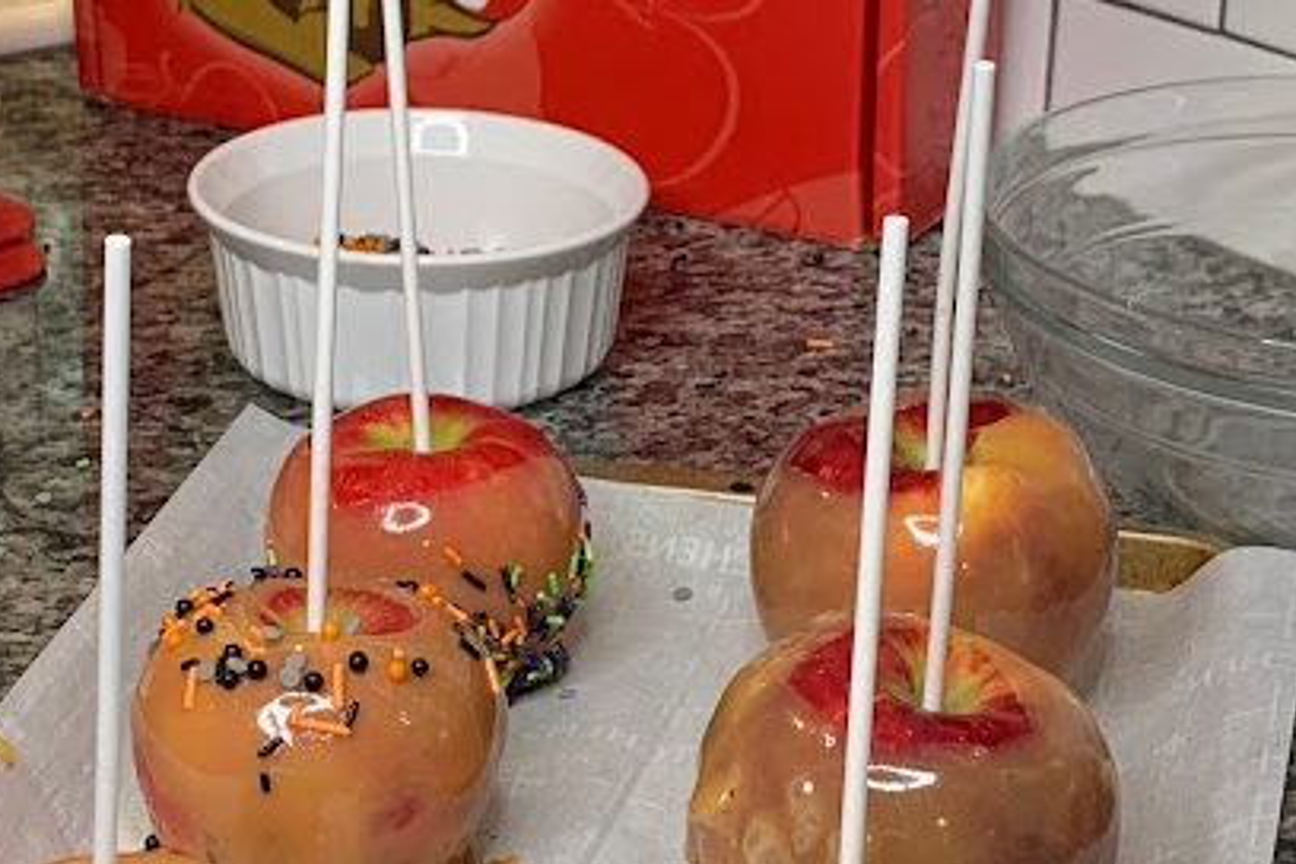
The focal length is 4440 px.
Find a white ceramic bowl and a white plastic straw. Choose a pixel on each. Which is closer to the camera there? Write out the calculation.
White ceramic bowl: pixel (478, 265), depth: about 107.5 cm
White plastic straw: pixel (868, 614), depth: about 71.6 cm
Comparison: 71.6 < 107.5
Closer: white plastic straw
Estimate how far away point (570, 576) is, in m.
0.965
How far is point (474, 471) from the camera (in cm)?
94.3
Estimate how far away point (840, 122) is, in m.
1.181
